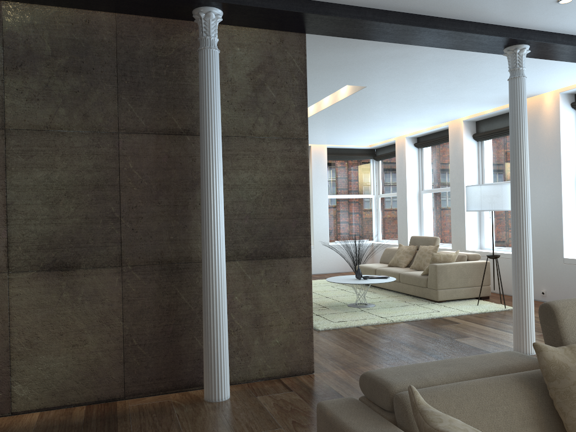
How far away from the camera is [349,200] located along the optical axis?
40.3 ft

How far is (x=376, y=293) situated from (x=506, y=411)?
21.6 ft

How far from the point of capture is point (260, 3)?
12.1ft

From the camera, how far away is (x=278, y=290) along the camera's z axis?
13.6ft

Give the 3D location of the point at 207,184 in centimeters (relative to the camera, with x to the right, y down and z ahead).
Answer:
(-59, -23, 367)

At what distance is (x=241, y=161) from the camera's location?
4.06 meters

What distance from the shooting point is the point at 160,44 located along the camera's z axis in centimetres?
386

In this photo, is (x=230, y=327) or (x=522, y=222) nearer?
(x=230, y=327)

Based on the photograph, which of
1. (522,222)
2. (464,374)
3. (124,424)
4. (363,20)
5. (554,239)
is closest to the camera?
(464,374)

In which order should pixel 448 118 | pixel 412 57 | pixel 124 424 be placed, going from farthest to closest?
pixel 448 118 → pixel 412 57 → pixel 124 424

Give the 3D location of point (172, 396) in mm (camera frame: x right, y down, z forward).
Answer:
(-877, 1372, 3785)

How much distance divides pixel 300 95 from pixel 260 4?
831mm

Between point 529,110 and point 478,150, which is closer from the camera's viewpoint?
point 529,110

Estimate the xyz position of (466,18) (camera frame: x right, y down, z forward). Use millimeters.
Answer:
(1515, -1683, 4246)

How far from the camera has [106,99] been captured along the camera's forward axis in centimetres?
372

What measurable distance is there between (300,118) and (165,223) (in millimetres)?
1431

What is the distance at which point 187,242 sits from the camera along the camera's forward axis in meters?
3.91

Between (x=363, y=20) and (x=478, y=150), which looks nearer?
(x=363, y=20)

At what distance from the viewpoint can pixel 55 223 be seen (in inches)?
141

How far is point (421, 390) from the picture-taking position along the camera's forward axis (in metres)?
1.84

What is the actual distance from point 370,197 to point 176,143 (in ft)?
29.8

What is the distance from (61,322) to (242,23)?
265 cm

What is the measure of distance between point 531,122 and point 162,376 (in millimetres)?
6455
